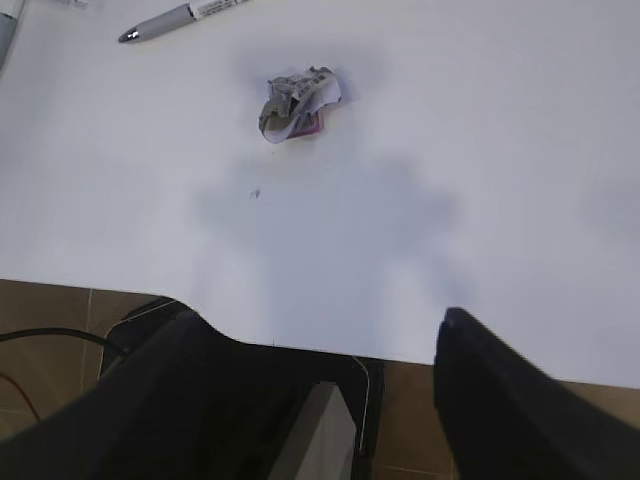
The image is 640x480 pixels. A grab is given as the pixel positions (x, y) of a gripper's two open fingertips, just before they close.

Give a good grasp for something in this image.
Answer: [[274, 157], [325, 59]]

